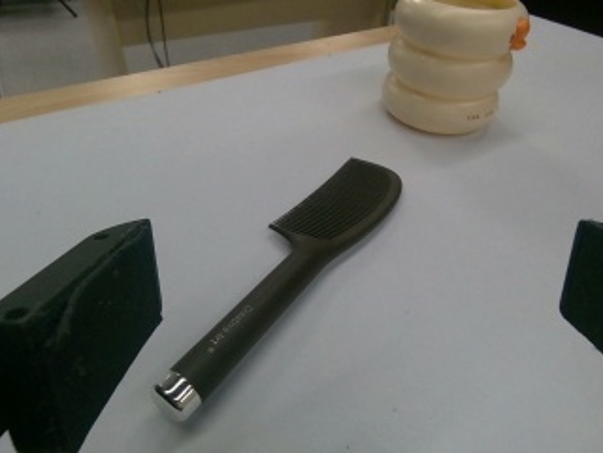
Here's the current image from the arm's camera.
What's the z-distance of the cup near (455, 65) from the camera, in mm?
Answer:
Approximately 305 mm.
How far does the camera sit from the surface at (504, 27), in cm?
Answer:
Approximately 28.4 cm.
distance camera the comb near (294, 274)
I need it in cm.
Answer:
Approximately 21.3 cm.
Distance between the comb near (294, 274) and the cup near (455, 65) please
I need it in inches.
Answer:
Approximately 8.3 in.
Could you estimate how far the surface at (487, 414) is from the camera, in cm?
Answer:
Approximately 17.5 cm.
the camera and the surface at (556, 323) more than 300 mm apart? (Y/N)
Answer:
N.
